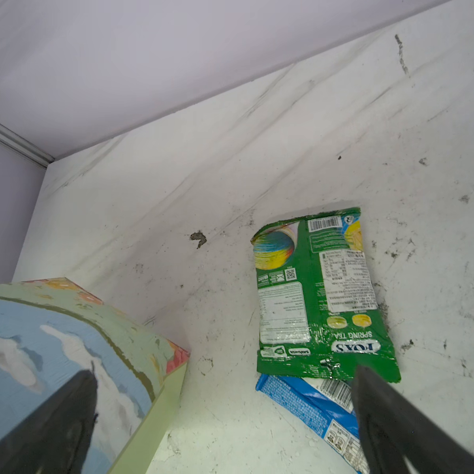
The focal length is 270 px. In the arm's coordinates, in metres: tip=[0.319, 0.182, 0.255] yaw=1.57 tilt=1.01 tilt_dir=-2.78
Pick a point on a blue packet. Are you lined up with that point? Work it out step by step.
Blue packet: at (318, 399)
Where the gripper would land if lowered vertically: (325, 370)
Offset right in the image ~ -0.012 m
Offset up in the image ~ -0.024 m
Image right, in the arm's axes = (cos(yaw), sin(yaw)) = (cos(1.57), sin(1.57)) = (0.001, 1.000)
Image up, in the arm's axes = (-sin(yaw), cos(yaw)) = (-1.000, 0.001)
Move = offset right * image right + offset up * image up = -0.012 * (0.001, 1.000) + (-0.024) * (-1.000, 0.001) = (0.024, -0.012) m
Goal = tip + move = (0.319, 0.182) + (0.024, -0.012) = (0.343, 0.170) m
Length of the move = sqrt(0.024**2 + (-0.012)**2) = 0.027 m
Lined up (within 0.02 m)? 0.027 >= 0.02, so no
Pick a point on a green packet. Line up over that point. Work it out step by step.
Green packet: at (323, 333)
Where the gripper would land if lowered vertically: (325, 370)
Offset right in the image ~ 0.006 m
Offset up in the image ~ 0.032 m
Image right, in the arm's axes = (cos(yaw), sin(yaw)) = (cos(1.57), sin(1.57)) = (0.001, 1.000)
Image up, in the arm's axes = (-sin(yaw), cos(yaw)) = (-1.000, 0.001)
Move = offset right * image right + offset up * image up = 0.006 * (0.001, 1.000) + 0.032 * (-1.000, 0.001) = (-0.032, 0.006) m
Goal = tip + move = (0.319, 0.182) + (-0.032, 0.006) = (0.287, 0.188) m
Length of the move = sqrt((-0.032)**2 + 0.006**2) = 0.033 m
Lined up already (within 0.02 m)? 0.033 >= 0.02, so no
